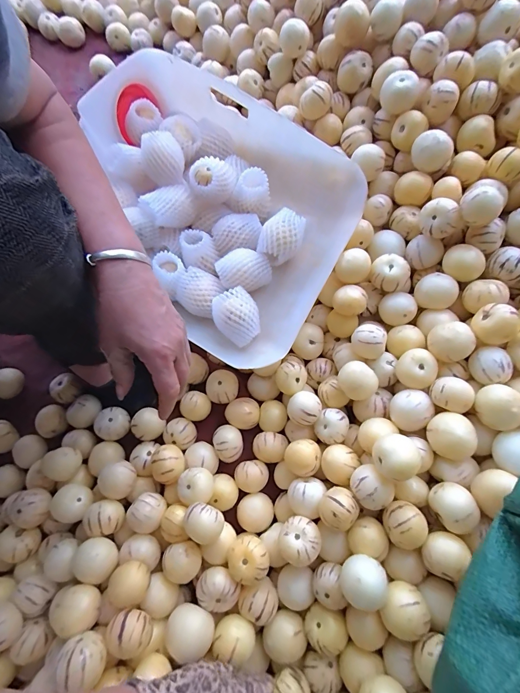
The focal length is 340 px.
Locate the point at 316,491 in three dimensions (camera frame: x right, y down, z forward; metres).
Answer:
(0.072, 0.185, 0.437)

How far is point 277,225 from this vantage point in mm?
487

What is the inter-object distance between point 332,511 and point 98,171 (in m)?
0.435

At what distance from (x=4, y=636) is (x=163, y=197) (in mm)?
571

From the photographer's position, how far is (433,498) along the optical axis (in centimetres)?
39.9

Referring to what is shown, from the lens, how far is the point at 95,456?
0.494 m

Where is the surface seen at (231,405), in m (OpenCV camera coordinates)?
(-0.043, 0.089, 0.514)

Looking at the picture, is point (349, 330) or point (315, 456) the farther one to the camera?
point (349, 330)

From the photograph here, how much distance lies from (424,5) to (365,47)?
0.095 metres

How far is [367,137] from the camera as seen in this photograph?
0.524m

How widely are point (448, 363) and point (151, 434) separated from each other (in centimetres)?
42.7

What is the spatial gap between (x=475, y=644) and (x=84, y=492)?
1.495 ft

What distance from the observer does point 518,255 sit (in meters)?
0.453

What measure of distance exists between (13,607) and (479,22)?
3.256 feet

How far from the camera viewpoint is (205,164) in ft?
1.653

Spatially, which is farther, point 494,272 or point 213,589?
point 494,272

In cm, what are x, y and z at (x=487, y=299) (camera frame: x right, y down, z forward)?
(29.4, -6.1, 44.4)

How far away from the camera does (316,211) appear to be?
1.768 ft

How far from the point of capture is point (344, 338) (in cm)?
53.1

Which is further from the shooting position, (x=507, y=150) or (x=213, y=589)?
(x=507, y=150)

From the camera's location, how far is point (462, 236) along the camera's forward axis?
20.09 inches
